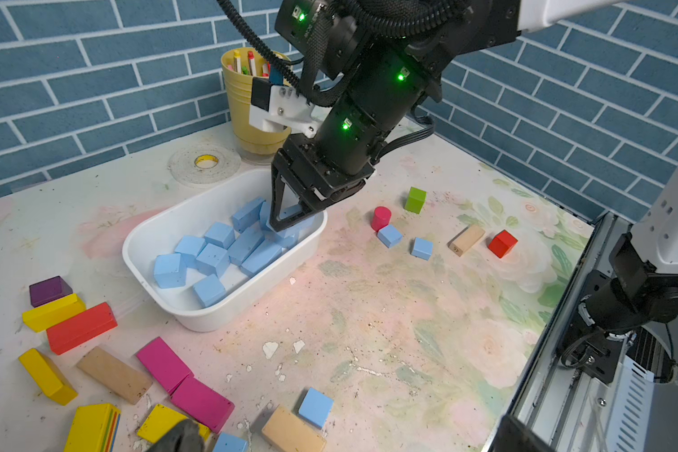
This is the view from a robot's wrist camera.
Give the two-axis move, ignoring depth, that centers the gripper on the tan wooden block at (288,433). I need it in millimeters.
=> 56 mm to the left; 195 mm down
Is 760 mm more than the distance from the fingertips to the blue cube at (168,272)? (Y/N)
=> Y
Tell me how much farther the gripper must advance to line up with the brown wooden block at (129,383). I need it in millimeters.
=> 163 mm
